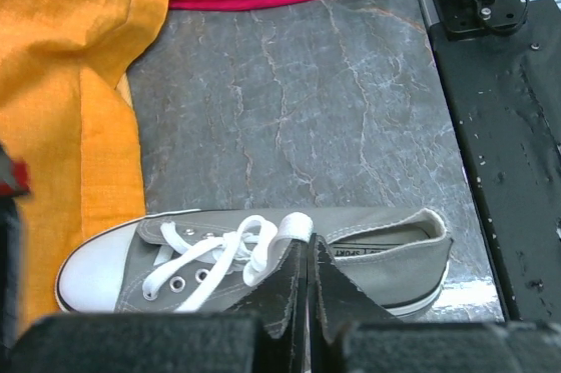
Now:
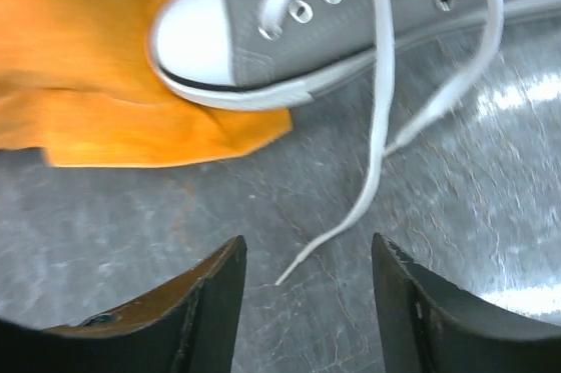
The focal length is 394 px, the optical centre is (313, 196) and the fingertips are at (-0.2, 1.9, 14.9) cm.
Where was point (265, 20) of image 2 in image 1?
[146, 286]
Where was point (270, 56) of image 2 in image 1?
[144, 310]
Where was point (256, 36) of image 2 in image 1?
[139, 293]
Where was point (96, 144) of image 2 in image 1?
out of view
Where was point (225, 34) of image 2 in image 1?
[117, 285]
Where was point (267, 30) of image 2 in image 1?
[147, 292]
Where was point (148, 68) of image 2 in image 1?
[50, 292]
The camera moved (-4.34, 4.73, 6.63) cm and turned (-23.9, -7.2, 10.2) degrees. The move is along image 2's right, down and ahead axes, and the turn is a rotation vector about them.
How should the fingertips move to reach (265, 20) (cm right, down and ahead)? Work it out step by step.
Same point in image 1: (146, 286)
Lens distortion: small
Without the rotation = (146, 286) rotated by (23.9, 7.2, -10.2) degrees = (208, 142)
Parallax in y = 142 - 20 = 122 px
Pixels from centre = 142 - 196 = -54 px
Depth = (focal length * move down - pixels from centre * move ahead) / parallax = (394 * 4.73 - (-54) * 6.63) / 122 = (1863.62 - (-358.02)) / 122 = 2221.64 / 122 = 18.2 cm
Right of the camera = (x - centre x) * depth / focal length = (265 - 313) * 18.2 / 394 = -2.2 cm
Down from the camera = (y - centre y) * depth / focal length = (20 - 196) * 18.2 / 394 = -8.1 cm
Offset = (right, down, depth) - fingertips = (-2.2, -8.1, 18.2) - (-0.2, 1.9, 14.9) = (-2.0, -10.0, 3.3) cm
Between the fingers? no
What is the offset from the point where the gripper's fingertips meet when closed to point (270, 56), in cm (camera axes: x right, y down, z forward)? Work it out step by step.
Same point in image 1: (144, 310)
Lens distortion: small
Without the rotation = (144, 310) rotated by (23.9, 7.2, -10.2) degrees = (213, 163)
Parallax in y = 163 - 56 = 107 px
Pixels from centre = 163 - 196 = -33 px
Depth = (focal length * move down - pixels from centre * move ahead) / parallax = (394 * 4.73 - (-33) * 6.63) / 107 = (1863.62 - (-218.79)) / 107 = 2082.41 / 107 = 19.5 cm
Right of the camera = (x - centre x) * depth / focal length = (270 - 313) * 19.5 / 394 = -2.1 cm
Down from the camera = (y - centre y) * depth / focal length = (56 - 196) * 19.5 / 394 = -6.9 cm
Offset = (right, down, depth) - fingertips = (-2.1, -6.9, 19.5) - (-0.2, 1.9, 14.9) = (-1.9, -8.8, 4.6) cm
Between the fingers? no
